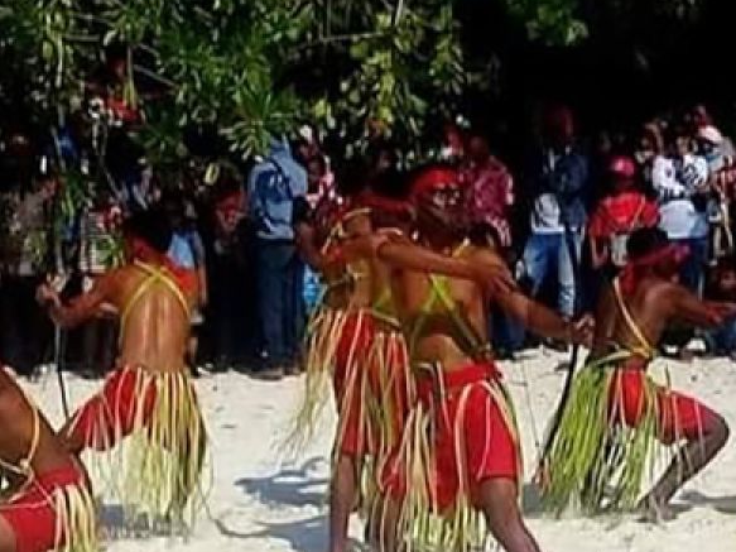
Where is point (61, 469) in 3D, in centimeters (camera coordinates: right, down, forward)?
(-70, 44, 631)

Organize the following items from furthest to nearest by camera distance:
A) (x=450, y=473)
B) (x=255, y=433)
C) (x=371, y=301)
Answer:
(x=255, y=433) → (x=371, y=301) → (x=450, y=473)

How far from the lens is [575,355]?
7.90 meters

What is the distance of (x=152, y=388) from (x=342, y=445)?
53cm

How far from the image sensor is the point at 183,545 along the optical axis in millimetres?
7571

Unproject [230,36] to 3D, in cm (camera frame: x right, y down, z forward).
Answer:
(-50, -88, 1012)

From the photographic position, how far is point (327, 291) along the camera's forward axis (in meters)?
7.91

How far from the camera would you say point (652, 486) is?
308 inches

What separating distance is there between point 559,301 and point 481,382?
449 centimetres

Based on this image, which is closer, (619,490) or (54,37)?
(619,490)

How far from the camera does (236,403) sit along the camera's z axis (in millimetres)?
9823

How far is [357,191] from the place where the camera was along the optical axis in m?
9.12

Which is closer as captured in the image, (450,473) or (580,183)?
(450,473)

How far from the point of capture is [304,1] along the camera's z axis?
10.6 m

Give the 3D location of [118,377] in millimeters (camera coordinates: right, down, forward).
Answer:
(-672, 272, 7415)

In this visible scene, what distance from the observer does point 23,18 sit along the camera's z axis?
9577mm

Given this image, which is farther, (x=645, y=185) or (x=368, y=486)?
(x=645, y=185)

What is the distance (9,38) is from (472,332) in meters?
3.66

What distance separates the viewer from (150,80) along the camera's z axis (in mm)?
10176

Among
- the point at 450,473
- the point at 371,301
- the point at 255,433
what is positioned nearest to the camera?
the point at 450,473

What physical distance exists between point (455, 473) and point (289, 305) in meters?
4.20

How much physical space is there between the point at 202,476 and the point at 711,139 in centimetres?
371

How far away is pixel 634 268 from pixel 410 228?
1126 mm
